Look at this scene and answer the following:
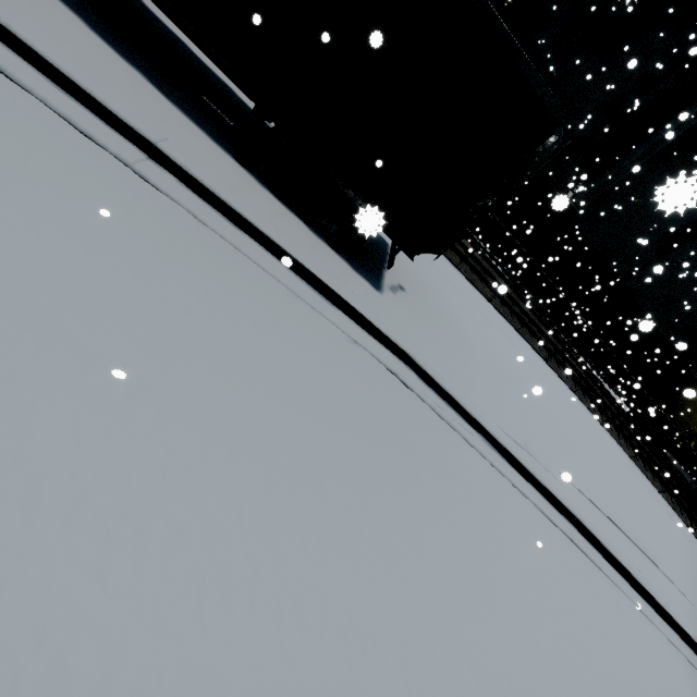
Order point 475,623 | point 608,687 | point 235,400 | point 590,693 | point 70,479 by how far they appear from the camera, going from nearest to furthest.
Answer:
point 70,479
point 235,400
point 475,623
point 590,693
point 608,687

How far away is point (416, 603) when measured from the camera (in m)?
3.33

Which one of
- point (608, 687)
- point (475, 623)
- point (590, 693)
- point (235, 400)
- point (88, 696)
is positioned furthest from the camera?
point (608, 687)

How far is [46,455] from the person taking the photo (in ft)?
6.96

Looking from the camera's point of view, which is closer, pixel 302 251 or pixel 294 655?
pixel 294 655

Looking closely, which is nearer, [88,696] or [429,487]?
[88,696]

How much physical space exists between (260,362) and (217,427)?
957 mm

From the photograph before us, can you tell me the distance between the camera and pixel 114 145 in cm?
406

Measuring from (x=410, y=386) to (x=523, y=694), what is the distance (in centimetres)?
369

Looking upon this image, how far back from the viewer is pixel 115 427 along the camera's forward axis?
246 centimetres

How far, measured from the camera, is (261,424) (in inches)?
131

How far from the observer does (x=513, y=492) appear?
19.9ft

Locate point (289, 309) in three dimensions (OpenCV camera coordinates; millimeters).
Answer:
(-794, -517, 4660)

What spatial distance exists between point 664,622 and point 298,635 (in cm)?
909

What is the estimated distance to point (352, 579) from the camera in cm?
304

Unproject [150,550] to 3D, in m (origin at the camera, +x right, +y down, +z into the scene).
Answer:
(-1.25, 1.28, 2.21)

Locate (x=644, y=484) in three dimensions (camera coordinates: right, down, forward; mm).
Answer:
(12223, 5605, 14406)

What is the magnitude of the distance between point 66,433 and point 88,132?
3.59 m

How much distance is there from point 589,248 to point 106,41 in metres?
28.8

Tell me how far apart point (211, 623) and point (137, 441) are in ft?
4.22

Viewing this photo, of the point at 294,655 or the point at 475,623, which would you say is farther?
the point at 475,623

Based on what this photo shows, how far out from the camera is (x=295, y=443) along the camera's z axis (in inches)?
136

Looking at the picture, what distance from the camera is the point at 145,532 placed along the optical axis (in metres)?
2.24
